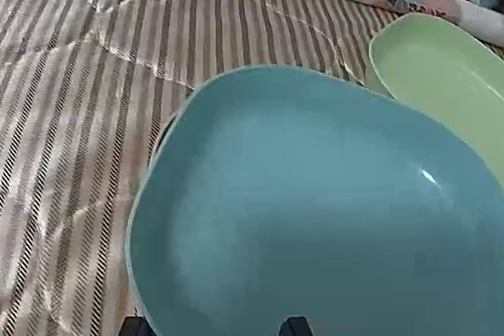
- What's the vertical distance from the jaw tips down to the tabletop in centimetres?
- 3.6 cm
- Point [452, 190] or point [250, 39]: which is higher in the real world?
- Point [452, 190]
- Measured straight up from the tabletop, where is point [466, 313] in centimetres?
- 3.5 cm
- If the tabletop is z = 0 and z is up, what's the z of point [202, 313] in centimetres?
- 2.5 cm
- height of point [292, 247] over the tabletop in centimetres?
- 2.5 cm
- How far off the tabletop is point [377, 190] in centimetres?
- 3.0 cm
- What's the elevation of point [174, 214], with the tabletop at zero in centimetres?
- 2.8 cm
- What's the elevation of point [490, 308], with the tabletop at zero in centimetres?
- 3.8 cm
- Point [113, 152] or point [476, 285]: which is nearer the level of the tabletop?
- Point [113, 152]
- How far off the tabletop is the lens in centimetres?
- 16.2 cm
